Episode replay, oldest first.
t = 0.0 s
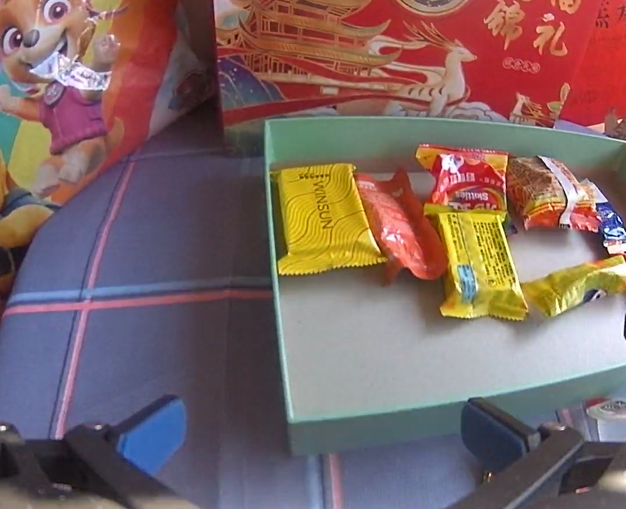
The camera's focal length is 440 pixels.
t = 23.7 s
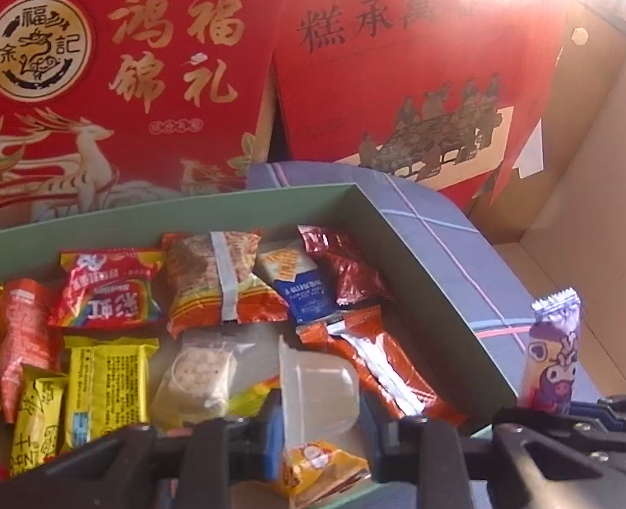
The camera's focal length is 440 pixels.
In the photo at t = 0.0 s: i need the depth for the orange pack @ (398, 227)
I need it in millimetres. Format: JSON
{"answer_mm": 304}

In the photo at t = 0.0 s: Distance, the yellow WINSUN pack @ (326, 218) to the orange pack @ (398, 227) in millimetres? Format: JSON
{"answer_mm": 52}

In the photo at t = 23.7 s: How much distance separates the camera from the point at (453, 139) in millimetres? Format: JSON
{"answer_mm": 579}

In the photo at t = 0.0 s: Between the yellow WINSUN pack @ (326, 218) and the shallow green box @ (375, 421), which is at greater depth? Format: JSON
{"answer": "yellow WINSUN pack"}

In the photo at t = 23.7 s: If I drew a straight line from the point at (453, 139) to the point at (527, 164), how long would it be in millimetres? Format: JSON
{"answer_mm": 305}

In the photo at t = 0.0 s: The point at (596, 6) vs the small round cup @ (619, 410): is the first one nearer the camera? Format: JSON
{"answer": false}

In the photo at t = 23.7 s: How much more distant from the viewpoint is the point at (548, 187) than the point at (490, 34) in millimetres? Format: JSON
{"answer_mm": 747}

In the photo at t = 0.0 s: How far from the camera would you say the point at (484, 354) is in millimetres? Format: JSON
{"answer_mm": 255}

